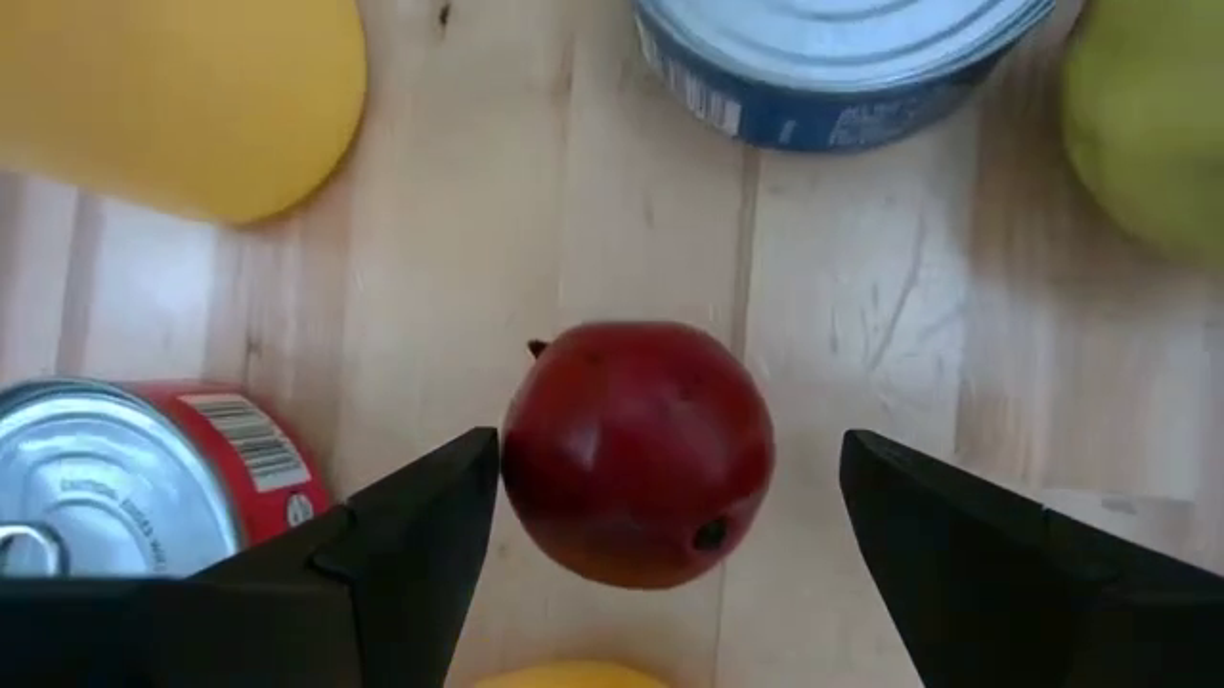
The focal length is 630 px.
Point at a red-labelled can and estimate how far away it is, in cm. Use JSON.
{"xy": [115, 497], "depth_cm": 12.6}
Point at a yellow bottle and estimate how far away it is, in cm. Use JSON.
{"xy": [182, 96], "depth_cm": 10.9}
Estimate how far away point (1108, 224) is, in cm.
12.4
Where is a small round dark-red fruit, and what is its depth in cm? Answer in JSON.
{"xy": [637, 451], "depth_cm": 9.0}
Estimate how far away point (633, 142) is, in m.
0.141
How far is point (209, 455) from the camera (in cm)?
12.4
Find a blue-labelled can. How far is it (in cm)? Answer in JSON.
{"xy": [842, 67], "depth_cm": 10.5}
